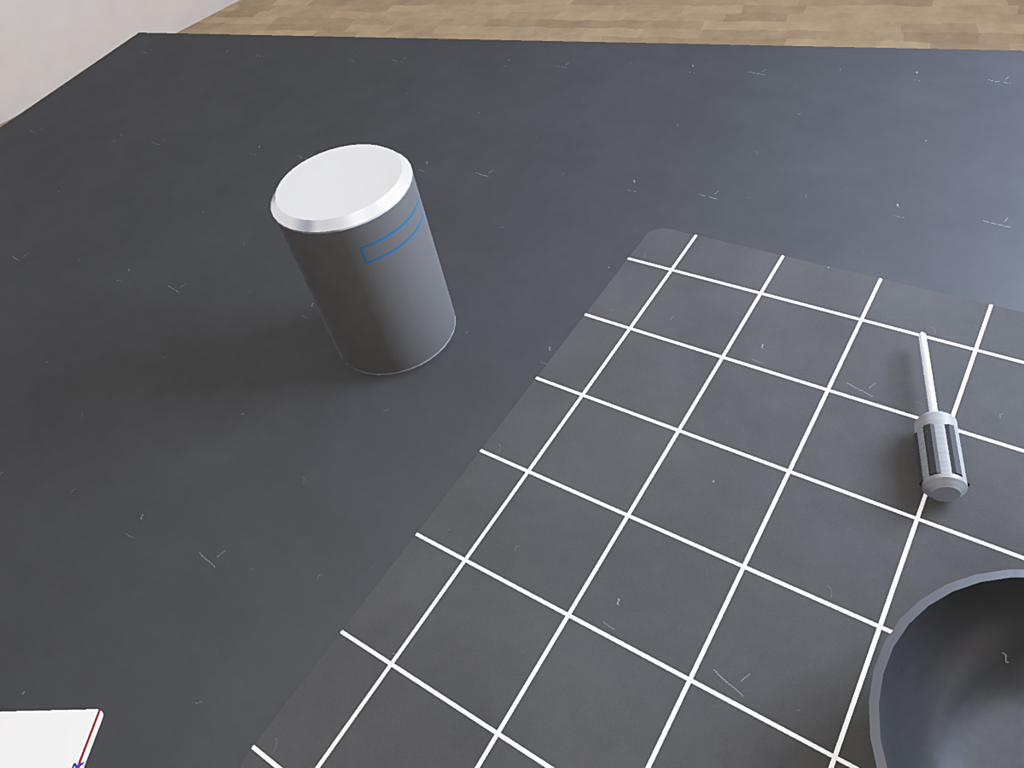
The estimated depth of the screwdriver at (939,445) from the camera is thirty-two centimetres.
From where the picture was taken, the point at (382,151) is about thirty-nine centimetres away.
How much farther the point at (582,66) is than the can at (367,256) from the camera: twenty-eight centimetres.
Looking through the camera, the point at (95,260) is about fifty-seven centimetres away.
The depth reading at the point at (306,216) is thirty-six centimetres.
